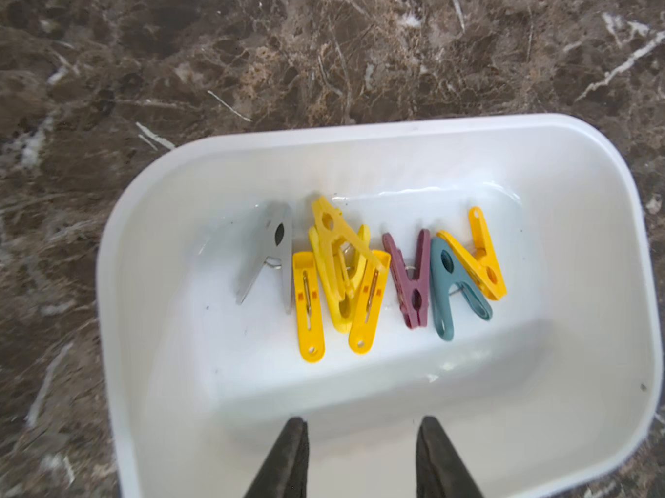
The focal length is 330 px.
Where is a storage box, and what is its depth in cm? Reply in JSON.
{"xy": [608, 263], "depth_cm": 18.0}
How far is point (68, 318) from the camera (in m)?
0.168
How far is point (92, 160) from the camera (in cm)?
17.3
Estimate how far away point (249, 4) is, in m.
0.194
